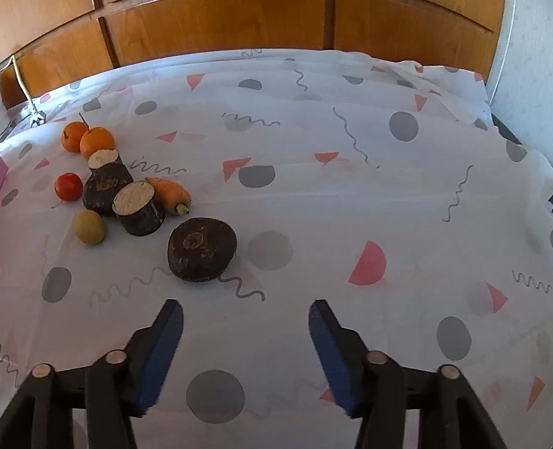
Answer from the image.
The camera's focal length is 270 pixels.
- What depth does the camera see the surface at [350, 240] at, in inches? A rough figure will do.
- 7 inches.
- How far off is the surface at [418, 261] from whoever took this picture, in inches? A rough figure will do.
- 7 inches.
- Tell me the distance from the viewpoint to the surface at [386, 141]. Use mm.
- 243 millimeters.
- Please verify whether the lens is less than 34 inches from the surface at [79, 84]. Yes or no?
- Yes.
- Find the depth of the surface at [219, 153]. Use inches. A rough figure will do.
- 9 inches.
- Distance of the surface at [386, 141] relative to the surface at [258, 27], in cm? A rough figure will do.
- 29 centimeters.
